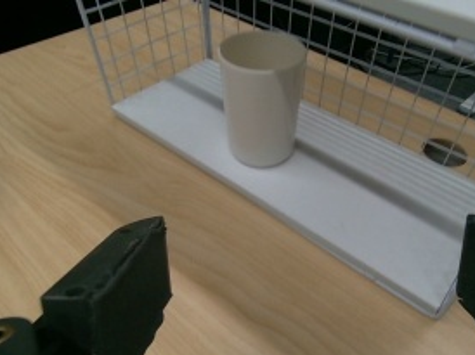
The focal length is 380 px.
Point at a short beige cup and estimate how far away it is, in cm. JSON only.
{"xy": [260, 97], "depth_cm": 29.8}
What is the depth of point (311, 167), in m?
0.367
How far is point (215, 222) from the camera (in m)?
0.339
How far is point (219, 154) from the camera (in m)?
0.374
